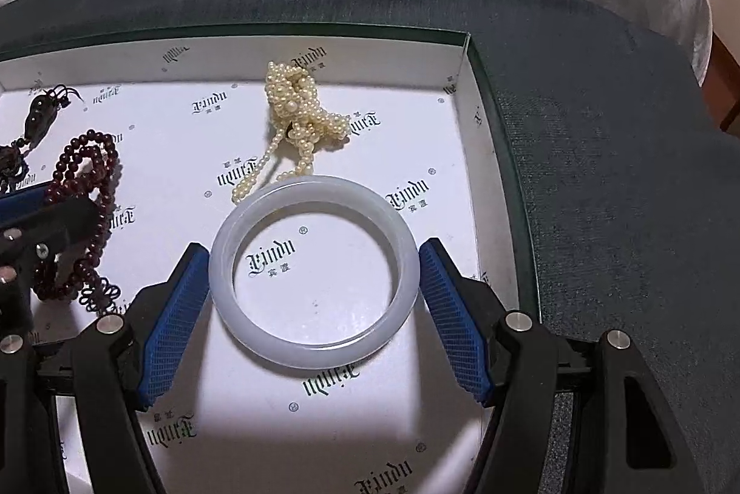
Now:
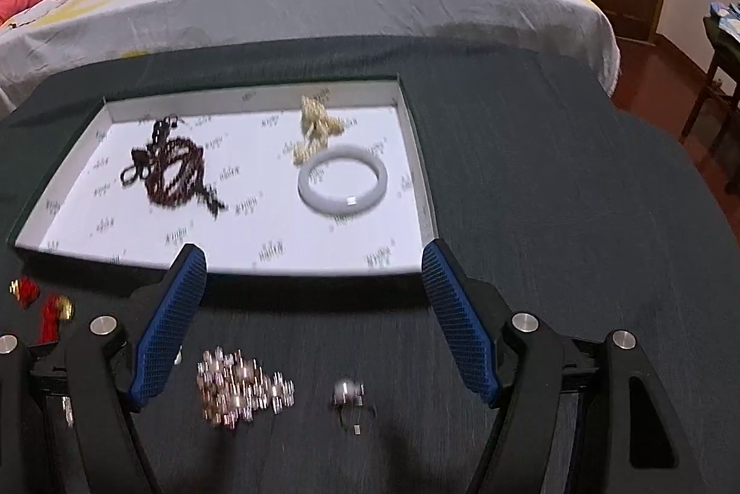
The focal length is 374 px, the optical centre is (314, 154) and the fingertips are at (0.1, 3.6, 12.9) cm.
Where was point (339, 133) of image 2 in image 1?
[336, 147]
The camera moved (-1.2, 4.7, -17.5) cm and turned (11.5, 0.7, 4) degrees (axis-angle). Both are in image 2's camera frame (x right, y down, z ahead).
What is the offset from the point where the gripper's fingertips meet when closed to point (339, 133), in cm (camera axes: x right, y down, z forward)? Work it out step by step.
In image 1: (336, 147)
Lens distortion: small
Without the rotation = (336, 147) rotated by (-11.5, -0.7, -4) degrees = (334, 221)
Parallax in y = 221 − 133 = 88 px
Pixels from centre = 221 − 154 = 67 px
Depth = (focal length × move down − pixels from centre × move ahead) / parallax = (374 × 4.7 − 67 × (-17.5)) / 88 = (1757.8 − (-1172.5)) / 88 = 2930.3 / 88 = 33.3 cm
Right of the camera = (x − centre x) × depth / focal length = (339 − 314) × 33.3 / 374 = 2.2 cm
Down from the camera = (y − centre y) × depth / focal length = (133 − 154) × 33.3 / 374 = -1.9 cm
Offset = (right, down, depth) − fingertips = (2.2, -1.9, 33.3) − (0.1, 3.6, 12.9) = (2.1, -5.5, 20.4) cm
Is that point where the fingertips would close? no
